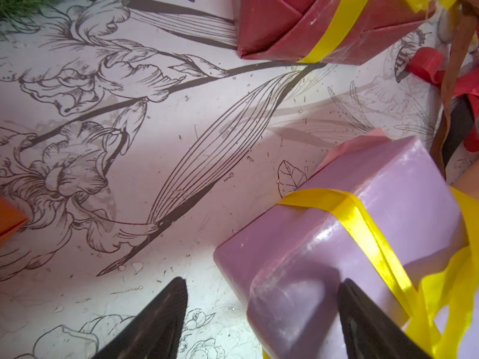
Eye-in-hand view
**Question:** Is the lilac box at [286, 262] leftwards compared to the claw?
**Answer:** no

